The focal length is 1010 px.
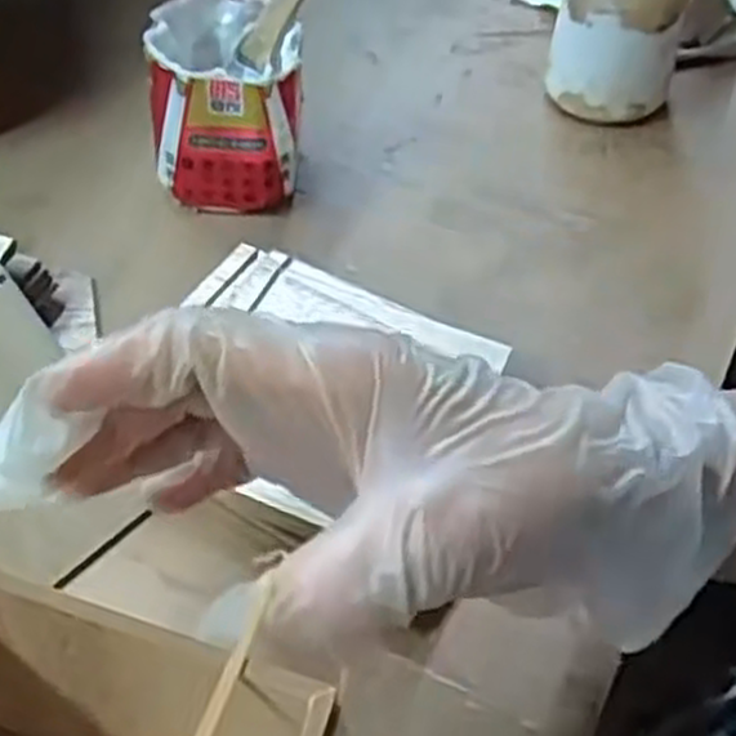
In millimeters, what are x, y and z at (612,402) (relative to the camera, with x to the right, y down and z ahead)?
(63, 9, 270)

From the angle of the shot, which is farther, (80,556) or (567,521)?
(80,556)

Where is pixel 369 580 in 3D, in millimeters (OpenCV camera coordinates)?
(0, 46, 221)

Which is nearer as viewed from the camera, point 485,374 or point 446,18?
point 485,374

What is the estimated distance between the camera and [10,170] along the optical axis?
47.8 centimetres

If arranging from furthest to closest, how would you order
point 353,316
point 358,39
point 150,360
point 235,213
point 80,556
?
point 358,39
point 235,213
point 353,316
point 80,556
point 150,360

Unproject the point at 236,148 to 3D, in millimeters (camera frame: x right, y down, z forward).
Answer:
(-58, -97, 437)

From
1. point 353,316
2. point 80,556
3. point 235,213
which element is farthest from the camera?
point 235,213

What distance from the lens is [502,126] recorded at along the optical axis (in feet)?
1.726

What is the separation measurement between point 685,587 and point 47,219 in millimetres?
319

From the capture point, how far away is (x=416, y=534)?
22.4cm

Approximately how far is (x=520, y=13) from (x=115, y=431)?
434 millimetres

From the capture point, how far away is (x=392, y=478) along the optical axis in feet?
0.767

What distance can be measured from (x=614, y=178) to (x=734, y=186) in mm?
58

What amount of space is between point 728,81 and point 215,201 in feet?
0.962

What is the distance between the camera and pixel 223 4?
0.449 m

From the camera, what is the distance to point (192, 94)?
0.414m

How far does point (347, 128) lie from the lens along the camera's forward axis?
0.513 m

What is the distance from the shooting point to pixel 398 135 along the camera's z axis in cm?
51.2

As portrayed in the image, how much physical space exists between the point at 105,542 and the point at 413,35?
1.193 feet

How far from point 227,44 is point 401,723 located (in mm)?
307

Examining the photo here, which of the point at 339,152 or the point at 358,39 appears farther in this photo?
the point at 358,39

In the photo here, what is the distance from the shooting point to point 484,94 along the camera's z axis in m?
0.544
